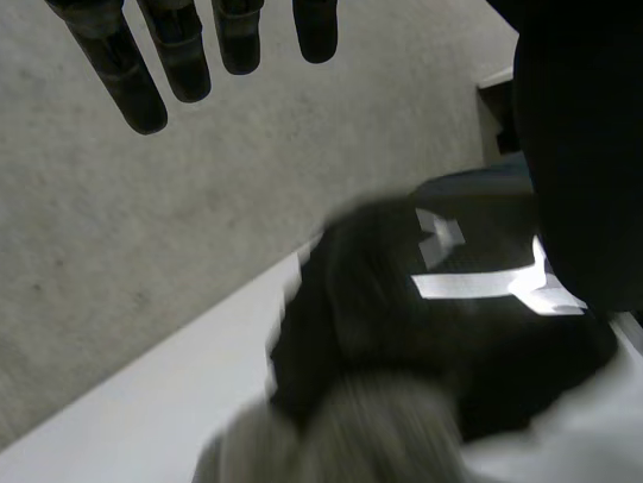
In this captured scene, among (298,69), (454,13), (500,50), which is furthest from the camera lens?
(500,50)

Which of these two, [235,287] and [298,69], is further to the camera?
[298,69]

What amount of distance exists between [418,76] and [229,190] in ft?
2.612

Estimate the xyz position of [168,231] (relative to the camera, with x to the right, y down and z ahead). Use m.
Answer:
(-0.236, -0.016, 0.723)

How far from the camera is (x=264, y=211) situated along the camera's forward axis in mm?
874

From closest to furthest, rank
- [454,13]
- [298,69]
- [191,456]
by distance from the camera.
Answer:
[191,456] → [298,69] → [454,13]

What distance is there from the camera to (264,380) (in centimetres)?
47.6

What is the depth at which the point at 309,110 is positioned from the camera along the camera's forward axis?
98.5 cm

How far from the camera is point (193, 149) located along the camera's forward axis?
0.767 metres

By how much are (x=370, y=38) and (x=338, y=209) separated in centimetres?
47.8

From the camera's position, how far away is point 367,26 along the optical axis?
117.1 cm

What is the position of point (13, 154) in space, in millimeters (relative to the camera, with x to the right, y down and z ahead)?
(-379, -108, 576)

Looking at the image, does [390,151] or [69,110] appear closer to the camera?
[69,110]

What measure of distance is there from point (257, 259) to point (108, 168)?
298mm

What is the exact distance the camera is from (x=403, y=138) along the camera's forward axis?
4.143ft

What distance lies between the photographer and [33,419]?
1.876 ft

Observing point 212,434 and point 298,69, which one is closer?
point 212,434

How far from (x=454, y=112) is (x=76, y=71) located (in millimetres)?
1180

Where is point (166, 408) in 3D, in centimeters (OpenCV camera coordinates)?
(-16.2, 17.6, 49.3)

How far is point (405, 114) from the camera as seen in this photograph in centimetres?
127.7

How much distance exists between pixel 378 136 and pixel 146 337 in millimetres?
746

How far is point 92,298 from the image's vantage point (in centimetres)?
63.3
